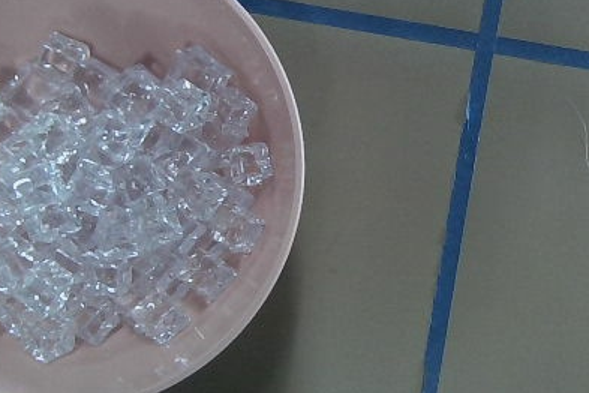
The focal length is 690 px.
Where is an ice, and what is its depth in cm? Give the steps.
Location: (96, 210)
Opposite edges: (69, 37), (114, 329)
Apparent size = √((114 − 69)² + (329 − 37)²) = 295 px
Actual size ≈ 14.9 cm
Depth = focal length × actual size ÷ apparent size = 690 × 14.9 ÷ 295 = 34.9 cm
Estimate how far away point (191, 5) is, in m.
0.317
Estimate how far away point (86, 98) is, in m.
0.348
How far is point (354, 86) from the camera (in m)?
0.385
